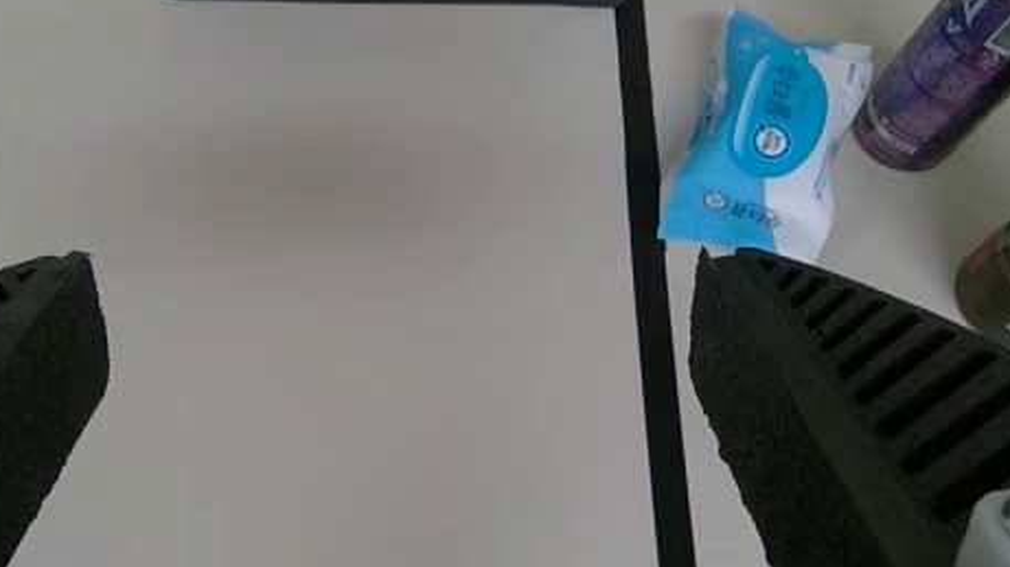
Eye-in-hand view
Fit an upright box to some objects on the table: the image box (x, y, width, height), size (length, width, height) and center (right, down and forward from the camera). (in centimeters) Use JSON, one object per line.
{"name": "blue wet wipes pack", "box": [659, 11, 213, 252], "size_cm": [13.6, 8.1, 5.8], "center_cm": [14.1, -7.6, 47.4]}

